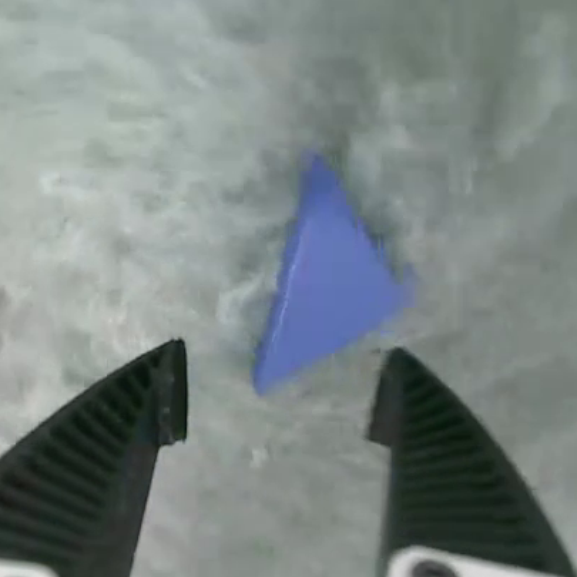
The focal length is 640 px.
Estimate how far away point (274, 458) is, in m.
0.189
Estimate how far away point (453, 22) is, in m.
0.148
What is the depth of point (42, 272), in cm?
17.2
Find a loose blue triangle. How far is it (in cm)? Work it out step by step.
Location: (332, 277)
Edges: (281, 272), (403, 303)
Size in pixels = √((403 − 281)² + (303 − 272)²) = 126 px
Actual size ≈ 3.4 cm
Distance from the camera = focal length × actual size / size in pixels = 640 × 3.4 / 126 = 17.3 cm
